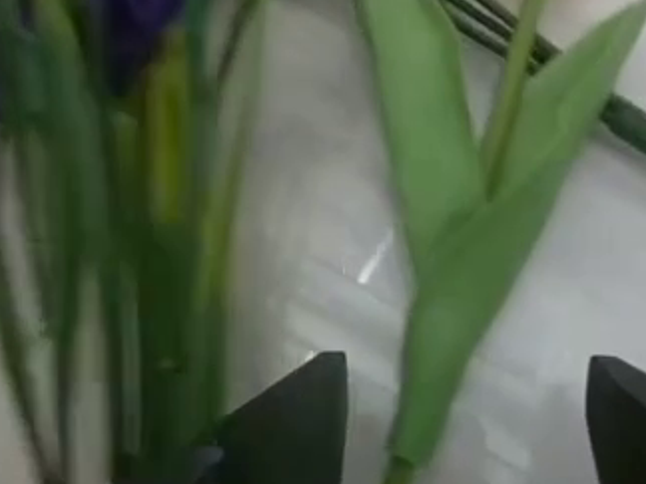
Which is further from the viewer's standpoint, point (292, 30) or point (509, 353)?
point (292, 30)

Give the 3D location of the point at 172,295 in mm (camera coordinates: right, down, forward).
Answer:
(-26, 10, 119)

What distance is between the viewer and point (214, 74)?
13.3 centimetres

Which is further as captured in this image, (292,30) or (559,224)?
(292,30)

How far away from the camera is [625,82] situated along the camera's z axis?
0.423 ft

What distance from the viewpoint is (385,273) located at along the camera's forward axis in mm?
120

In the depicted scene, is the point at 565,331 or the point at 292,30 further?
the point at 292,30

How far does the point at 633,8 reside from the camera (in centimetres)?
12.5

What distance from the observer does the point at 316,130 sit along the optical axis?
133 mm

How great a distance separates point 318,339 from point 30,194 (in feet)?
0.194

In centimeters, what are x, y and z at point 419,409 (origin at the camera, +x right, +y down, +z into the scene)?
(1.7, 2.9, 10.8)

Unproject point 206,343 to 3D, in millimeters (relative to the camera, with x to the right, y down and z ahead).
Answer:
(-20, 18, 118)

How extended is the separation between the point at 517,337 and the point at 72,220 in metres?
0.082

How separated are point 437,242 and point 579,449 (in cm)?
4.4

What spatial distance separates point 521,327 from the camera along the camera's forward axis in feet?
0.376

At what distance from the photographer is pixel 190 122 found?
0.412 feet

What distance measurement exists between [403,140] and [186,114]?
41 millimetres

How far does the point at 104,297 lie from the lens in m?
0.119

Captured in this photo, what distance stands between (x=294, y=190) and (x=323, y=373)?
0.046 m

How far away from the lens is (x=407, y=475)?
4.12 inches
